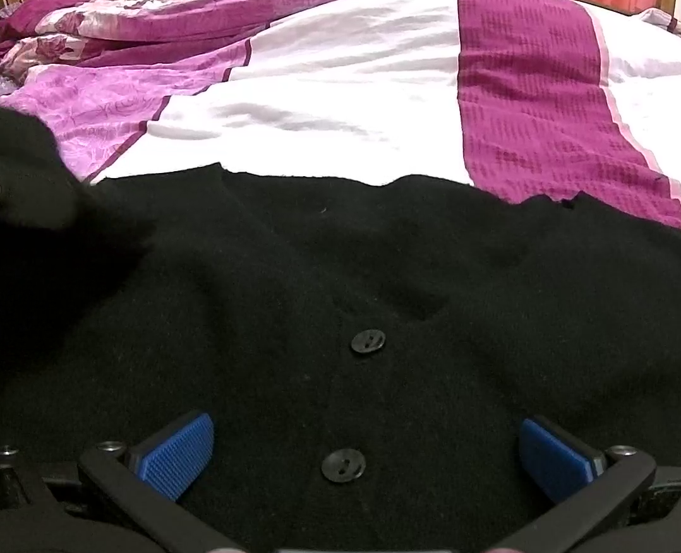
Work out how far the spot at (386, 402) is from the camera's viewpoint. No need to be exact. Don't use digits.
fifteen centimetres

Which is farther out, the spot at (587, 274) or the spot at (537, 111)?
the spot at (537, 111)

Judging from the image, how far is the spot at (35, 57) from the spot at (55, 120)? No need to be exact. Don't use digits.
fifty centimetres

Next: the spot at (35, 57) or the spot at (658, 441), which is closer to the camera?
the spot at (658, 441)

More than 30 centimetres between the camera and the spot at (55, 120)?
yep

